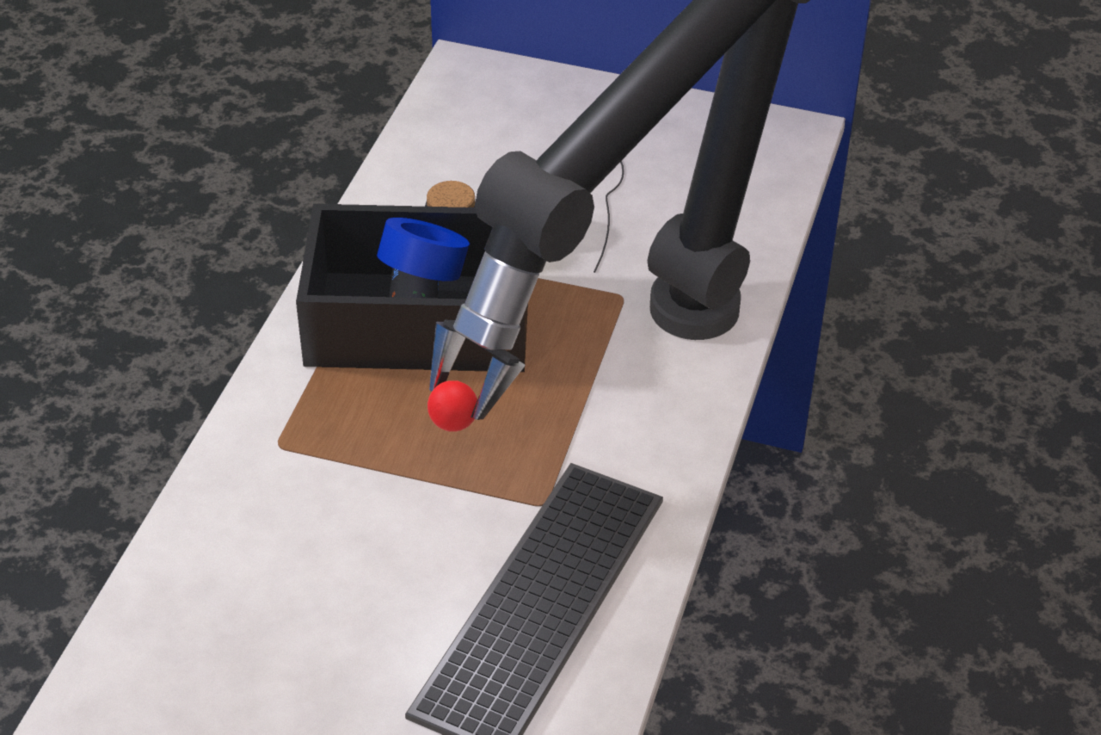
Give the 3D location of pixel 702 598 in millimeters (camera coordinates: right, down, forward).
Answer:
(261, 397, 3296)

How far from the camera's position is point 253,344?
2.626 metres

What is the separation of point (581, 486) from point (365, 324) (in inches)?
14.46

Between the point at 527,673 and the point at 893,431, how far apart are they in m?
1.535

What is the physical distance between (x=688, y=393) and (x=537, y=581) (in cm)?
39.2

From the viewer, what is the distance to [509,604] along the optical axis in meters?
2.290

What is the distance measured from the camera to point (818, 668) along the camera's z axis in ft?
10.477

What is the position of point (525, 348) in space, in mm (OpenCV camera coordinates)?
(-34, -27, 2623)

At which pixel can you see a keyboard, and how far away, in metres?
(536, 608), 2.286 metres

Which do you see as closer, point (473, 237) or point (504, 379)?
point (504, 379)

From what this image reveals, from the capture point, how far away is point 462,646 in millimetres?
2245

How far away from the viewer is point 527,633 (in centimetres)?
226.0

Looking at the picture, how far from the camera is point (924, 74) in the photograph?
4382mm

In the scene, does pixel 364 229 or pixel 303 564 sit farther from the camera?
pixel 364 229

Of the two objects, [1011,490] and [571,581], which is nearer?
[571,581]

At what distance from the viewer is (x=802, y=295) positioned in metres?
3.279

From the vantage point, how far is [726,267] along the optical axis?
257.1cm

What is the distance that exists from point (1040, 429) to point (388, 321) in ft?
5.120
